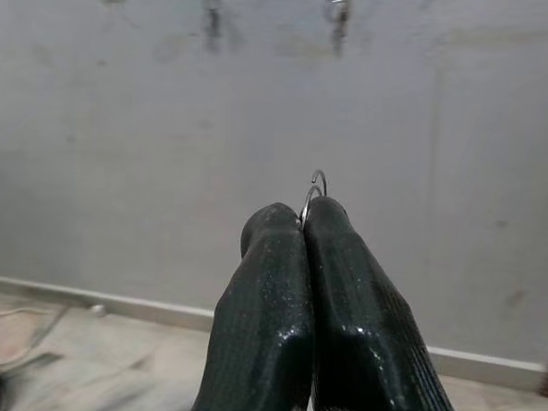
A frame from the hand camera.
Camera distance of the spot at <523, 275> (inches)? 31.4 in.
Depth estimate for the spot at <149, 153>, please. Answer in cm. 90.3 cm.
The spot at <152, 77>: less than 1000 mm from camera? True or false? True.
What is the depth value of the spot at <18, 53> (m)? 0.869 m.
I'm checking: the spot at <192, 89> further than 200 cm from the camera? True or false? False.
